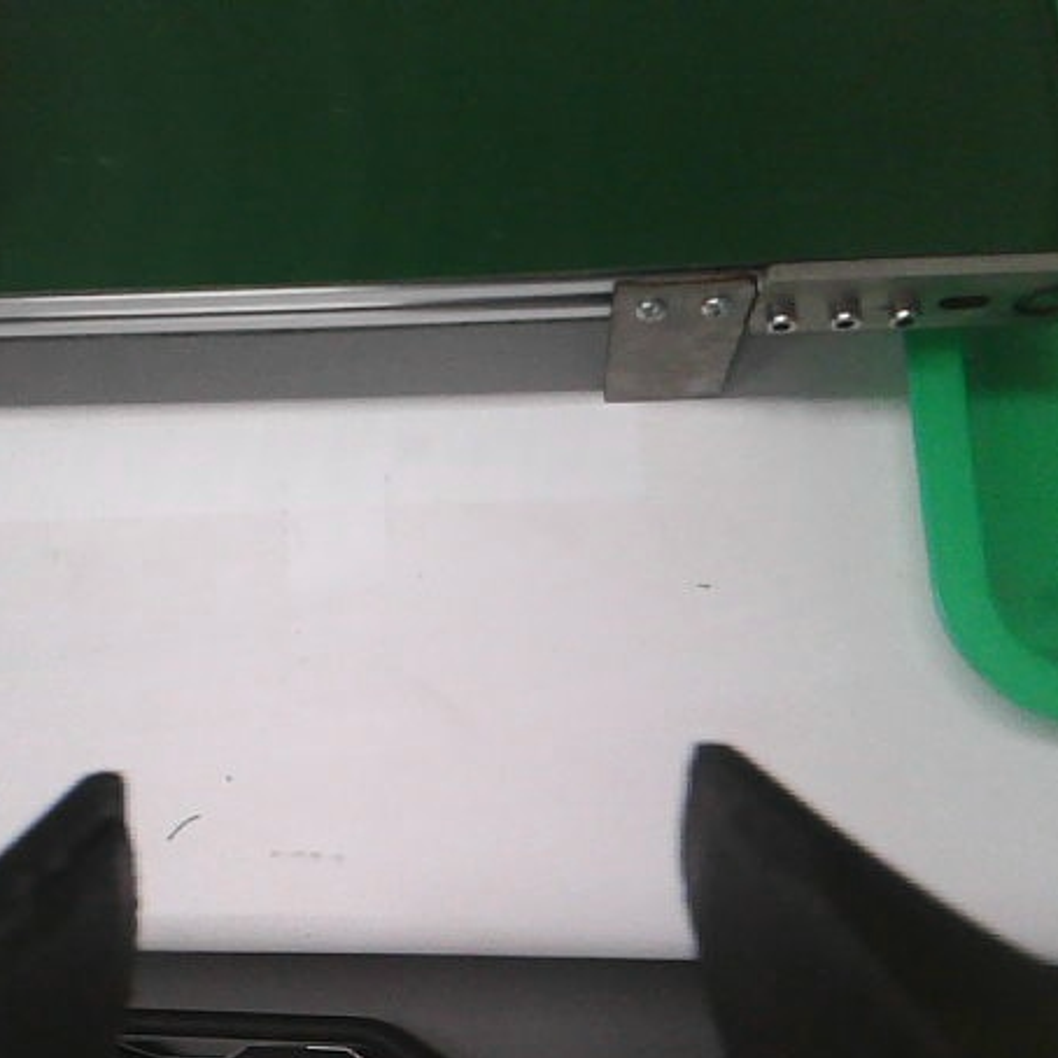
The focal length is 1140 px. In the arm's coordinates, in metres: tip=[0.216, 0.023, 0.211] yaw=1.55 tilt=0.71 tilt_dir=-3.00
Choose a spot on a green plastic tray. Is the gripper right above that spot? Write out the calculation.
Green plastic tray: pixel (1033, 418)
Going straight down, the gripper lands at: (521, 903)
Gap right in the picture: about 0.147 m
Gap up in the picture: about 0.121 m
Picture right, in the arm's axes = (cos(yaw), sin(yaw)) = (cos(1.55), sin(1.55)) = (0.021, 1.000)
Picture up, in the arm's axes = (-sin(yaw), cos(yaw)) = (-1.000, 0.021)
Move = gap right * picture right + gap up * picture up = 0.147 * (0.021, 1.000) + 0.121 * (-1.000, 0.021) = (-0.118, 0.150) m
Goal = tip + move = (0.216, 0.023) + (-0.118, 0.150) = (0.098, 0.173) m
Length of the move = sqrt((-0.118)^2 + 0.150^2) = 0.191 m
Lined up (within 0.02 m)? 0.191 >= 0.02, so no
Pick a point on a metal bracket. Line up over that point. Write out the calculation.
Metal bracket: pixel (674, 327)
Going straight down, the gripper lands at: (521, 903)
Gap right in the picture: about 0.049 m
Gap up in the picture: about 0.134 m
Picture right, in the arm's axes = (cos(yaw), sin(yaw)) = (cos(1.55), sin(1.55)) = (0.021, 1.000)
Picture up, in the arm's axes = (-sin(yaw), cos(yaw)) = (-1.000, 0.021)
Move = gap right * picture right + gap up * picture up = 0.049 * (0.021, 1.000) + 0.134 * (-1.000, 0.021) = (-0.133, 0.052) m
Goal = tip + move = (0.216, 0.023) + (-0.133, 0.052) = (0.083, 0.075) m
Length of the move = sqrt((-0.133)^2 + 0.052^2) = 0.143 m
Already lined up (within 0.02 m)? 0.143 >= 0.02, so no
